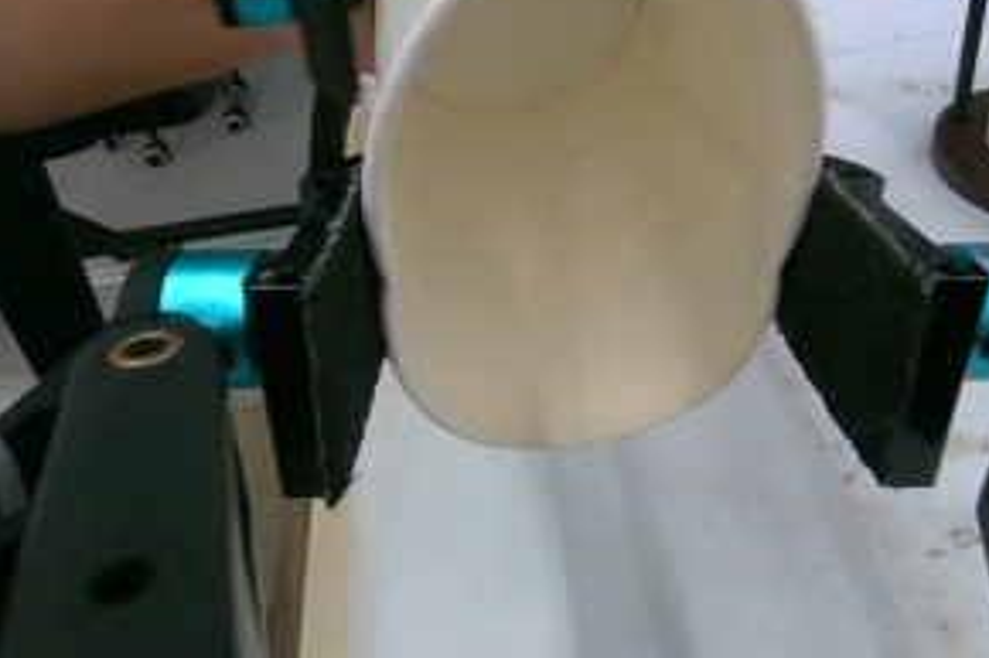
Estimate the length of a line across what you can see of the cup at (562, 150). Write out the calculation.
Physical size ≈ 5.7 cm
Endpoints: (366, 150), (820, 150)
Apparent size = 820 − 366 = 454 px
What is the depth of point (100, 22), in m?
0.33
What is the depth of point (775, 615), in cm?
18.1
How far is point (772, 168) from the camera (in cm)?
10.3
